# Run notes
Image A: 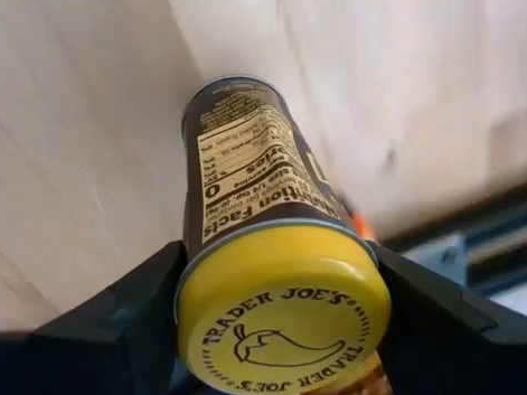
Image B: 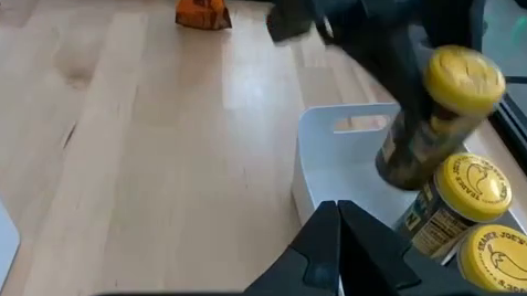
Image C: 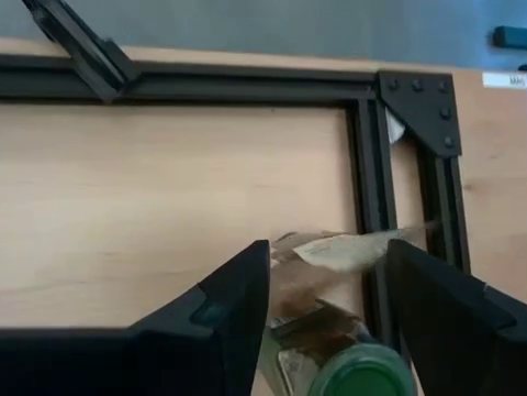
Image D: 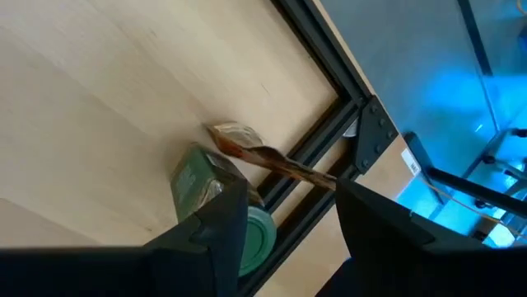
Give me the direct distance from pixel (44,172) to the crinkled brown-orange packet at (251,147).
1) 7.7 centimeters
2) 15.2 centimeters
2

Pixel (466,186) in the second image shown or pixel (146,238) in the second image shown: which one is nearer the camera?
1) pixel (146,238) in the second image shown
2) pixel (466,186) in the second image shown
2

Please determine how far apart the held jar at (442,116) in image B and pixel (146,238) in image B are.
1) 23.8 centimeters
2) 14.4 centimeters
1

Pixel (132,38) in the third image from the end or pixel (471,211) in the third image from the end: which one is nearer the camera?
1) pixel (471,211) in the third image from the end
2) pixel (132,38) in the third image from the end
1

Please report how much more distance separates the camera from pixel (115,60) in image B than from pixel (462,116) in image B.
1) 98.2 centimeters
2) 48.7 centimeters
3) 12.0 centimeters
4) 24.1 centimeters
4

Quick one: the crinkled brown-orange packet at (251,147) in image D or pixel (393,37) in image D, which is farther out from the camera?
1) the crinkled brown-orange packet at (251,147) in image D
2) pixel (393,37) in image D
2

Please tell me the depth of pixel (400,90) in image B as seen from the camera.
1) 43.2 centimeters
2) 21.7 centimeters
2

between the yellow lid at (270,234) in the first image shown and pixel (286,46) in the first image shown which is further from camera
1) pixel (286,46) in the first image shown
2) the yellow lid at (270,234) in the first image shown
1

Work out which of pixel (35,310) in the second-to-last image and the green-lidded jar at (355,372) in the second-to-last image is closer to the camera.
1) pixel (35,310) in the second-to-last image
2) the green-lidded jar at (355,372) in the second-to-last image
2

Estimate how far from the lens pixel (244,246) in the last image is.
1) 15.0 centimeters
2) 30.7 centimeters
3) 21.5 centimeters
1

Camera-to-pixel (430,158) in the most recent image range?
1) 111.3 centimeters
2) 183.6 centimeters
2

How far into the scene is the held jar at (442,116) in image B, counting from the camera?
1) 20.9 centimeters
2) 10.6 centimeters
1

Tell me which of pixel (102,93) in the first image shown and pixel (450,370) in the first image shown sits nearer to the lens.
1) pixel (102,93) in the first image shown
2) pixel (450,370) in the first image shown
2

